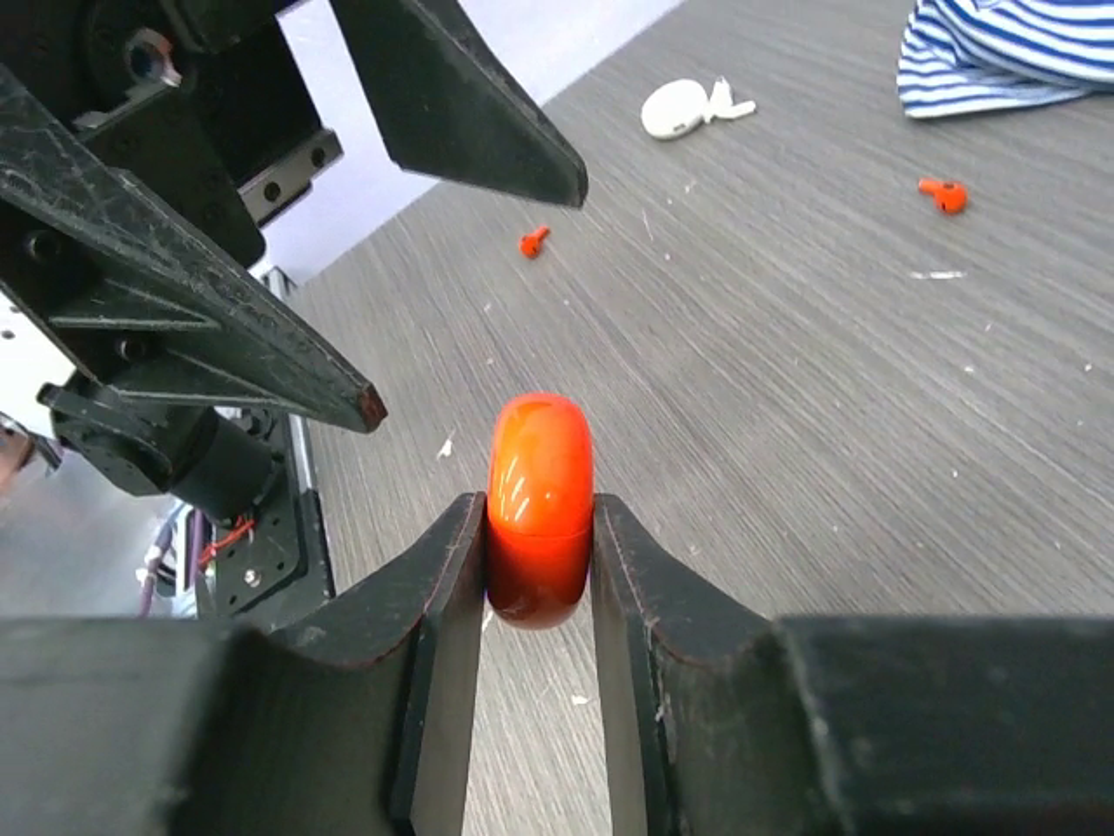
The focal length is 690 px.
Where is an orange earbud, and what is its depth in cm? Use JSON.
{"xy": [540, 486], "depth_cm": 12.4}
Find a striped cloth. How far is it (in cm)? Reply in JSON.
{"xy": [977, 56], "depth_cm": 37.7}
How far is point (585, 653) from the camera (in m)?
0.315
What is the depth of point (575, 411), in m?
0.138
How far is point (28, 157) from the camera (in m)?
0.123
